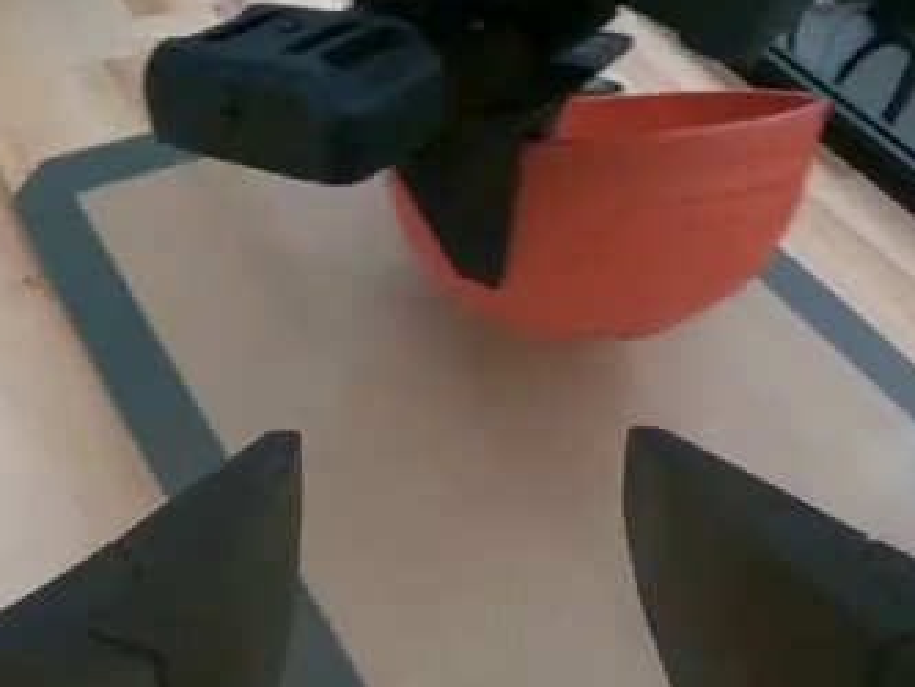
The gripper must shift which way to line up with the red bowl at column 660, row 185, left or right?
The lateral correction needed for the red bowl is to the right.
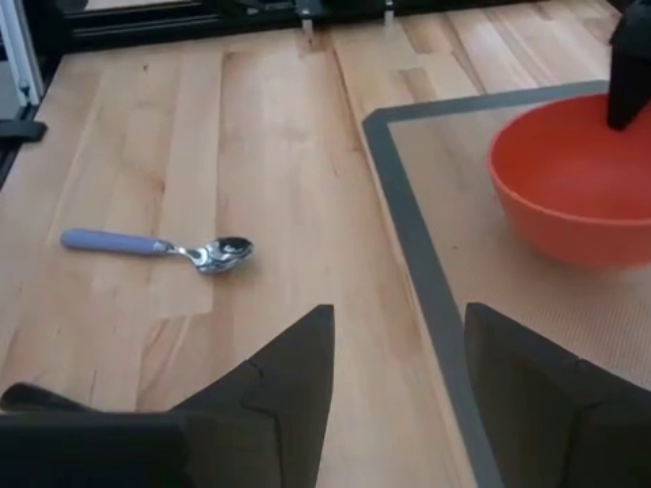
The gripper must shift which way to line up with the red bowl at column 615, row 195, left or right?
The lateral correction needed for the red bowl is to the right.
